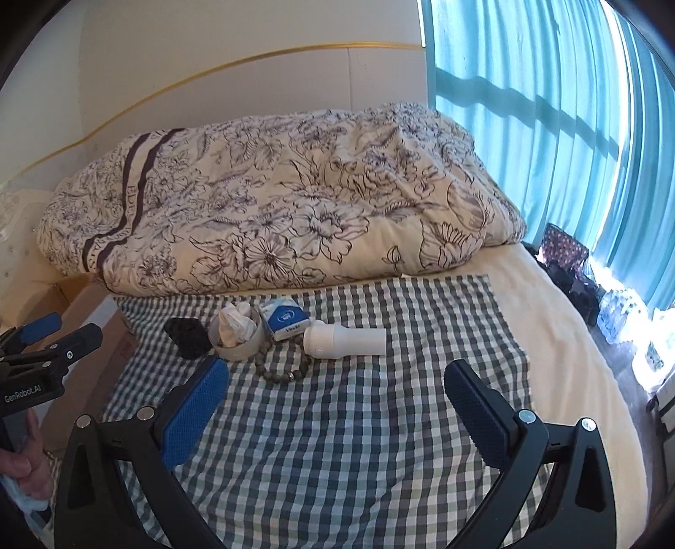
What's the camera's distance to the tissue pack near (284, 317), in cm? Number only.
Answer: 34.7
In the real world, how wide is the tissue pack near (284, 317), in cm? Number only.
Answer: 5.4
